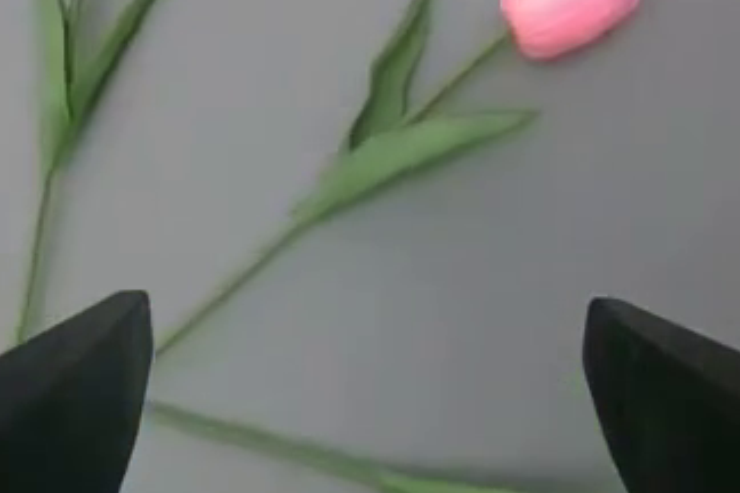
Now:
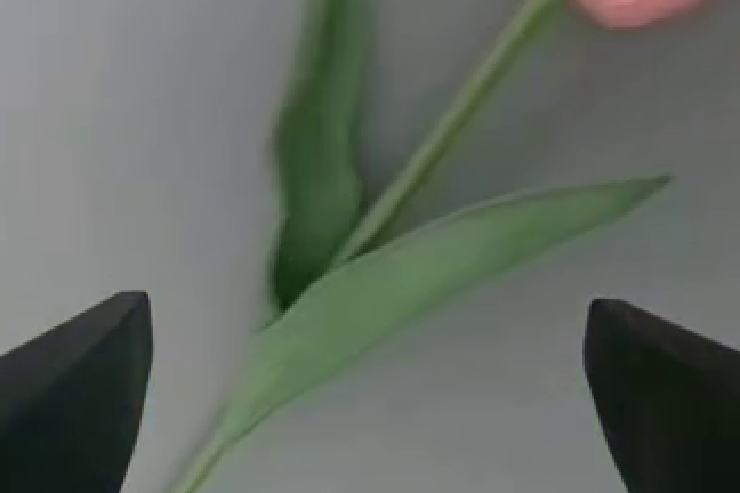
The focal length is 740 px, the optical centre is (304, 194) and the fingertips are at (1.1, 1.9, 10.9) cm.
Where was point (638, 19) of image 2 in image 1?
[535, 52]
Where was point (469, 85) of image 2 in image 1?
[464, 68]
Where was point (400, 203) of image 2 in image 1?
[421, 115]
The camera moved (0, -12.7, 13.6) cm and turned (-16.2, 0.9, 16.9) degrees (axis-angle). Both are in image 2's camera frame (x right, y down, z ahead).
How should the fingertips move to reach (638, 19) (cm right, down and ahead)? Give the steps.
Match in image 1: (535, 52)
Lens distortion: small
Corrected for the turn = (535, 52) rotated by (16.2, -0.9, -16.9) degrees = (458, -250)
Shift in y = -250 - 19 = -269 px
Pixels from centre = -250 - 194 = -444 px
Depth = (focal length × move down - pixels from centre × move ahead) / shift = (740 × (-12.7) - (-444) × 13.6) / (-269) = (-9398 - (-6038.4)) / (-269) = -3359.6 / (-269) = 12.5 cm
Right of the camera = (x - centre x) × depth / focal length = (638 - 304) × 12.5 / 740 = 5.6 cm
Down from the camera = (y - centre y) × depth / focal length = (19 - 194) × 12.5 / 740 = -3.0 cm
From the fingertips = (right, down, depth) - fingertips = (5.6, -3.0, 12.5) - (1.1, 1.9, 10.9) = (4.5, -4.9, 1.6) cm
Is that point where the fingertips would close? no
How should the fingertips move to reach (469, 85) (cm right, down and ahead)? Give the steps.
Match in image 1: (464, 68)
Lens distortion: small
Corrected for the turn = (464, 68) rotated by (16.2, -0.9, -16.9) degrees = (387, -207)
Shift in y = -207 - 85 = -292 px
Pixels from centre = -207 - 194 = -401 px
Depth = (focal length × move down - pixels from centre × move ahead) / shift = (740 × (-12.7) - (-401) × 13.6) / (-292) = (-9398 - (-5453.6)) / (-292) = -3944.4 / (-292) = 13.5 cm
Right of the camera = (x - centre x) × depth / focal length = (469 - 304) × 13.5 / 740 = 3.0 cm
Down from the camera = (y - centre y) × depth / focal length = (85 - 194) × 13.5 / 740 = -2.0 cm
From the fingertips = (right, down, depth) - fingertips = (3.0, -2.0, 13.5) - (1.1, 1.9, 10.9) = (1.9, -3.9, 2.6) cm
Is that point where the fingertips would close? no
